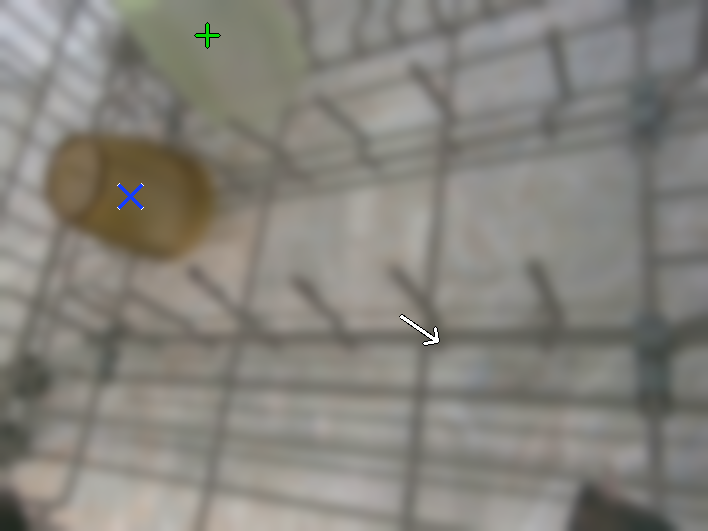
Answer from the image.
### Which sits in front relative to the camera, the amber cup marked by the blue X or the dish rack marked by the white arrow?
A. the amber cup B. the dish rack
B

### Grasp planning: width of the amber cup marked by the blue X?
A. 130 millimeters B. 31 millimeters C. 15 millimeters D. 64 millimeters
D

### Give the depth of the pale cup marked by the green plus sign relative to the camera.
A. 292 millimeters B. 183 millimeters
A

